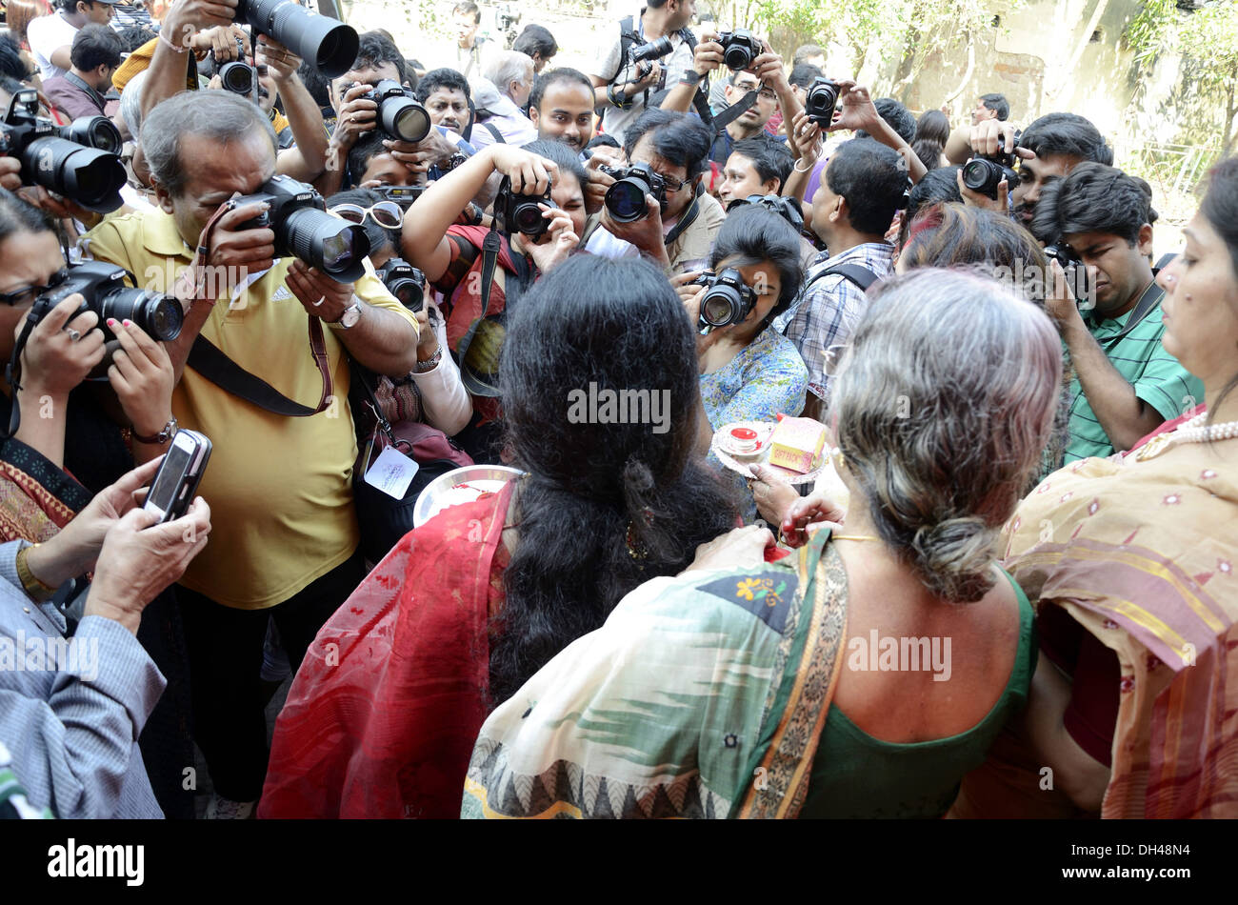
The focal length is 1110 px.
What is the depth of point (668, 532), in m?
1.190
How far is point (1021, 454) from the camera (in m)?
1.033
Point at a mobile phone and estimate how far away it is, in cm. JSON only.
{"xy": [178, 475], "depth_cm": 132.1}
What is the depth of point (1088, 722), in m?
1.136
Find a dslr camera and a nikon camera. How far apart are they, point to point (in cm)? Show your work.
Dslr camera: pixel (112, 301), depth ≈ 144.1 cm
Nikon camera: pixel (309, 228), depth ≈ 153.0 cm
Difference in the image plane ≈ 25.6 cm
Depth difference = 153.0 - 144.1 = 8.9 cm
Straight-line distance = sqrt(difference in the image plane^2 + depth difference^2) = sqrt(25.6^2 + 8.9^2) = 27.1 cm
